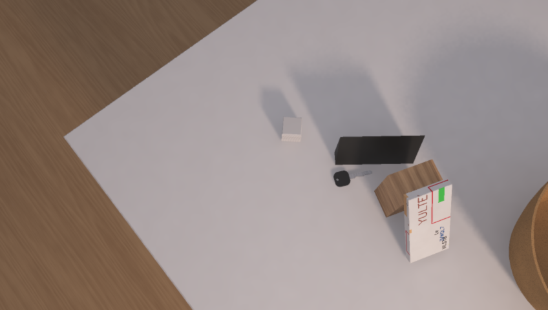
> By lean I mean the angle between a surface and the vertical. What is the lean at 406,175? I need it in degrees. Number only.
90
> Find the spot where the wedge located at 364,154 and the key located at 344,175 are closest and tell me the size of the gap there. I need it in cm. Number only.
1.0
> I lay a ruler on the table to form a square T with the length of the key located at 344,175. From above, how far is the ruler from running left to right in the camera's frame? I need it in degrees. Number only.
78
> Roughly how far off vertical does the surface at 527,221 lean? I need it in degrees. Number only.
10
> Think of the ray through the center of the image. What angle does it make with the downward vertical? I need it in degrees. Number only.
19
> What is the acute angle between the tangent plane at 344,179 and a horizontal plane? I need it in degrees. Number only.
0
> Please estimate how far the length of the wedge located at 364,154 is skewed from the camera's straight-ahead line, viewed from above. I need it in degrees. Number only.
90
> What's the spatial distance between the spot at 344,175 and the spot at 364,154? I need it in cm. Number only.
4.2
